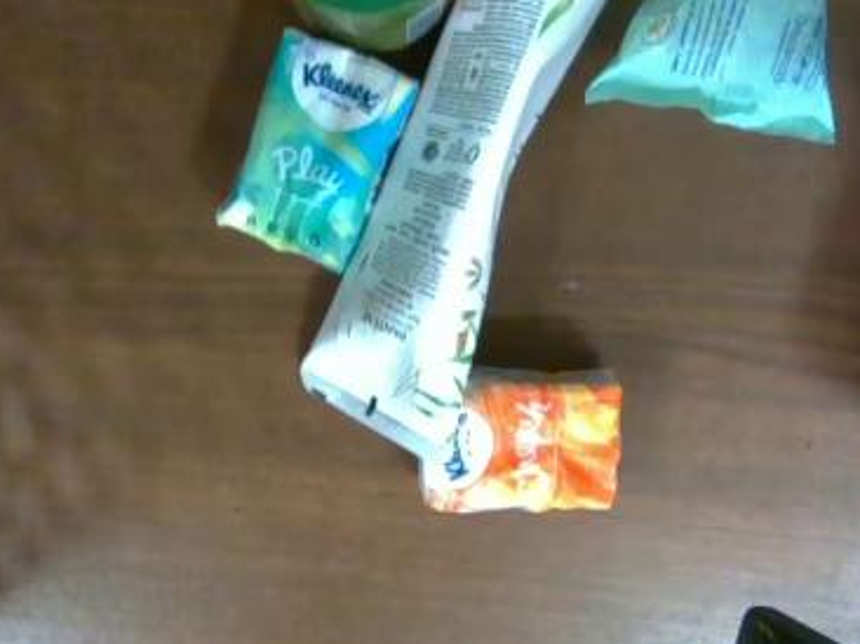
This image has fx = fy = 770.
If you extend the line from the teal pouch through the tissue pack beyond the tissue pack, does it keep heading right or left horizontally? left
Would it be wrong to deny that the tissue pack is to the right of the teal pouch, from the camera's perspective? no
